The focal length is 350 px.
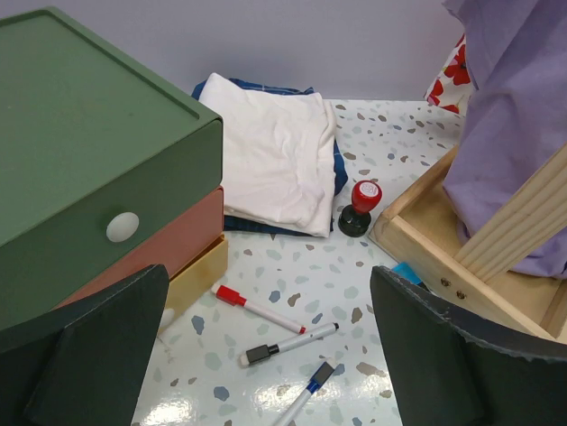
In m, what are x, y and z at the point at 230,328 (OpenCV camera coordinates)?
(-0.057, 0.124, 0.374)

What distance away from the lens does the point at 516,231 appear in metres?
0.328

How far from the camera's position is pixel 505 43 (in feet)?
1.088

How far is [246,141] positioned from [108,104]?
0.264 metres

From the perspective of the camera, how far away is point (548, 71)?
33.2 cm

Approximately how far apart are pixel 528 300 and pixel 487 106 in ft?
0.803

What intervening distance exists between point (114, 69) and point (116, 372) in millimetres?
235

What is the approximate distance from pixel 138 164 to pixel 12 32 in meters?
0.181

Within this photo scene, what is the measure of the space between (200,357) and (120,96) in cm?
25.3

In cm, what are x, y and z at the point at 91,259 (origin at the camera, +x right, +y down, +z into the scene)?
(-12.1, 2.9, 22.1)

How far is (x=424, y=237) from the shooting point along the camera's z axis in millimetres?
411

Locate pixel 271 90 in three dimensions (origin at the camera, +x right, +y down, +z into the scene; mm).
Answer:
(-20, -209, 604)

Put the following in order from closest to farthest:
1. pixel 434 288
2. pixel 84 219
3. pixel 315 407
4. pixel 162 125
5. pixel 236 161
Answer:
1. pixel 84 219
2. pixel 162 125
3. pixel 315 407
4. pixel 434 288
5. pixel 236 161

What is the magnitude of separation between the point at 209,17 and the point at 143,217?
427mm

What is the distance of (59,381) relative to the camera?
0.251 ft

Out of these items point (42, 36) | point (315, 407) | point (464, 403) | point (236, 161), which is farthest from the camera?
point (236, 161)

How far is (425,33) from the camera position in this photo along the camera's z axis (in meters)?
0.596

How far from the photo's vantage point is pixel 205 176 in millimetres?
269

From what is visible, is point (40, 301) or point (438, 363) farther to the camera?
point (40, 301)

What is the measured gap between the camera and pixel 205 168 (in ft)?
0.864

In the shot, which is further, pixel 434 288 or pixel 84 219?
pixel 434 288

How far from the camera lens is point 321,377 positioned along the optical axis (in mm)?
343
